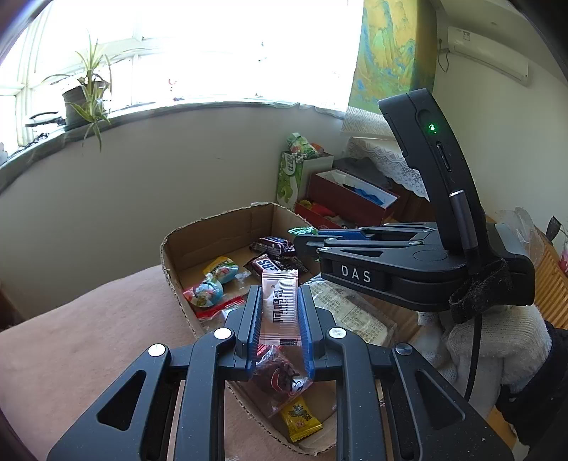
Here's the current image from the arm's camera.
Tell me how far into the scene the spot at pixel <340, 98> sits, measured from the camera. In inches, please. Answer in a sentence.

Along the camera's viewing axis, the spot at pixel <340, 98> is 67.0 inches out.

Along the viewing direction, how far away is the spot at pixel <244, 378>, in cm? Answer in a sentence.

Measured from the camera, the spot at pixel <244, 378> is 6.8 centimeters away.

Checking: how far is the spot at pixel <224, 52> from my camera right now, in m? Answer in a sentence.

The estimated depth of the spot at pixel <224, 52> from the camera is 0.997 meters.

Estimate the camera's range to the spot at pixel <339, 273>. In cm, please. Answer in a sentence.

Measured from the camera, the spot at pixel <339, 273> is 10.8 centimeters away.

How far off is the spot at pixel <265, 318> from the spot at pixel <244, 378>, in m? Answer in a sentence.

A straight line from the spot at pixel <244, 378> to the spot at pixel <265, 318> would be 0.045 meters long.

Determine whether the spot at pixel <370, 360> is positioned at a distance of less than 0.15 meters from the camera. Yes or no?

yes

